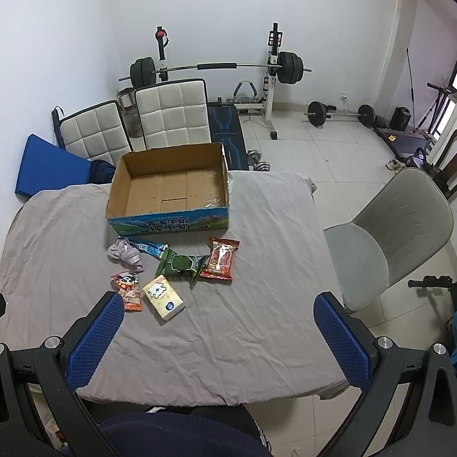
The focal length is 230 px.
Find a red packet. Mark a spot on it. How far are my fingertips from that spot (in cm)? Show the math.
Where the fingertips would meet: at (222, 286), depth ≈ 12.9 cm
Red packet: at (222, 260), depth ≈ 57.6 cm
Ahead = object depth − fingertip depth = 57.6 − 12.9 = 44.7 cm
Right of the fingertips ≈ 0.4 cm
Down from the fingertips ≈ 5.6 cm
Total distance = √(ahead² + right² + down²) = √(44.7² + 0.4² + 5.6²) = 45.1 cm
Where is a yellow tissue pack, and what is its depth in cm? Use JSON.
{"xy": [163, 297], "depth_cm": 49.8}
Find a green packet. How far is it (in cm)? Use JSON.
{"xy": [180, 267], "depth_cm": 54.7}
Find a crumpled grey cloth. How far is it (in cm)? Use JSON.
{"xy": [126, 253], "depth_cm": 56.9}
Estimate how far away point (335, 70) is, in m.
1.843
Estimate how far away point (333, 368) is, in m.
0.424
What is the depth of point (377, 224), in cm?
89.4
